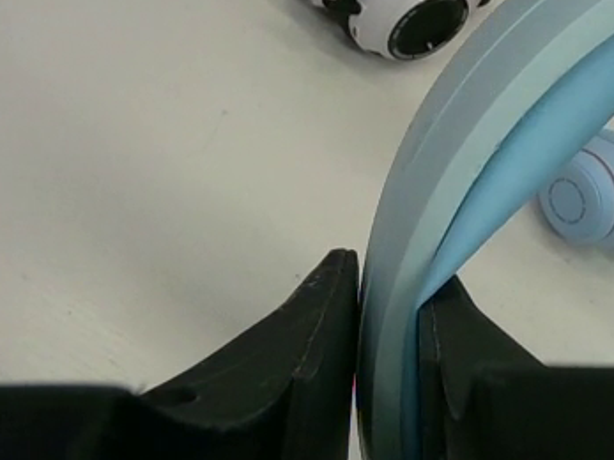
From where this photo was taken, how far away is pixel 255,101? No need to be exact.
approximately 486 millimeters

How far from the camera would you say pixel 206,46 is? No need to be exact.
approximately 494 millimeters

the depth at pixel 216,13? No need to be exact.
approximately 506 millimeters

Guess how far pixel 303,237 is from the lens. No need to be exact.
approximately 457 millimeters

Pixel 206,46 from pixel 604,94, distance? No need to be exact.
approximately 415 millimeters

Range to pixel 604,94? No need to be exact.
approximately 111 millimeters

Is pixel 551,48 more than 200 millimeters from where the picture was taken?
nope

